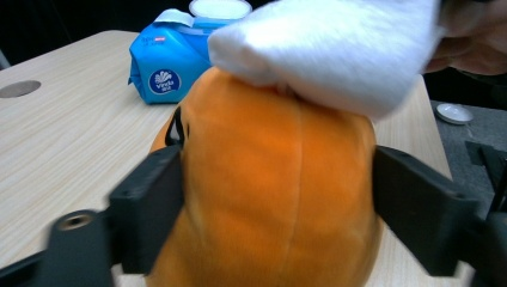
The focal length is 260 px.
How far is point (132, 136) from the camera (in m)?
0.266
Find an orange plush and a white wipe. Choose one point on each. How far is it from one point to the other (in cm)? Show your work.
Orange plush: pixel (279, 225), depth ≈ 7.6 cm
White wipe: pixel (354, 62), depth ≈ 6.8 cm
Gap in the image plane ≈ 4.9 cm
Depth gap = 7.6 - 6.8 = 0.8 cm
Straight-line distance = √(gap in the image plane² + depth gap²) = √(4.9² + 0.8²) = 5.0 cm
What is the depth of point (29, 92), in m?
0.338
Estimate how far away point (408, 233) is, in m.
0.074
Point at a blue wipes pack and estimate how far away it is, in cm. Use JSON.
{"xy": [170, 44], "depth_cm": 27.8}
